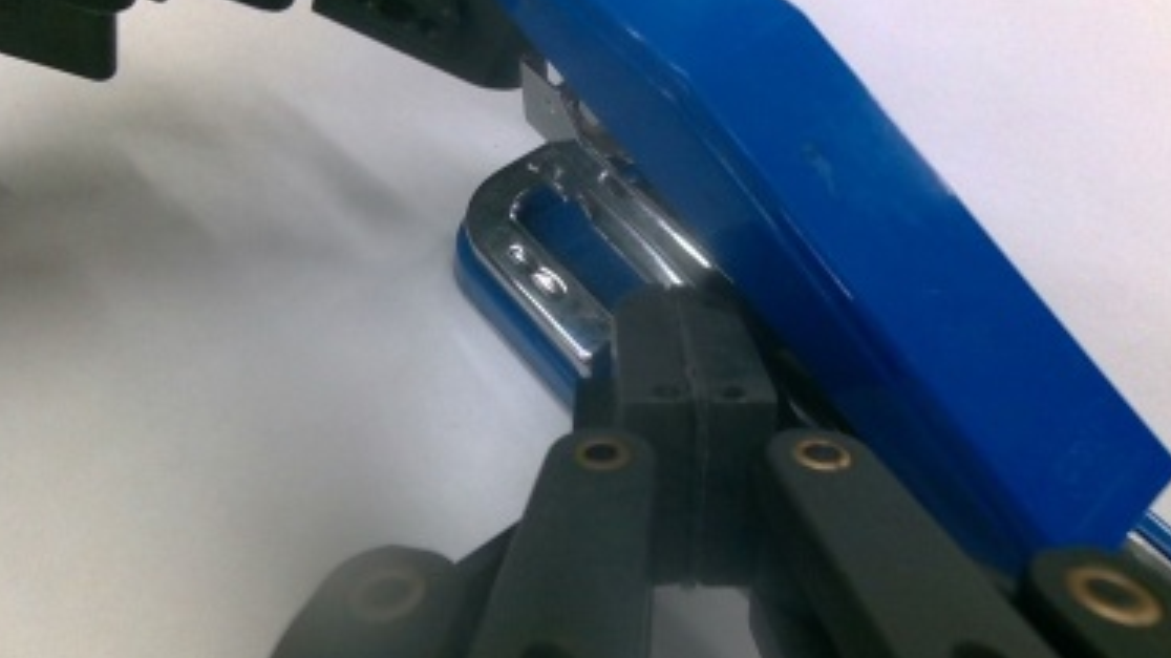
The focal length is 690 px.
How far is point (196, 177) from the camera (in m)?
0.160
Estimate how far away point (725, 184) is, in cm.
7.7
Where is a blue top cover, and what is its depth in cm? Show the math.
Pixel: (860, 259)
Opposite edges: (742, 291), (911, 150)
Size in pixels = √((911 - 742)² + (291 - 150)²) = 220 px
Real size ≈ 2.5 cm
Distance from the camera = focal length · real size / size in pixels = 690 · 2.5 / 220 = 7.8 cm
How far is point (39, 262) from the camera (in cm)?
14.6
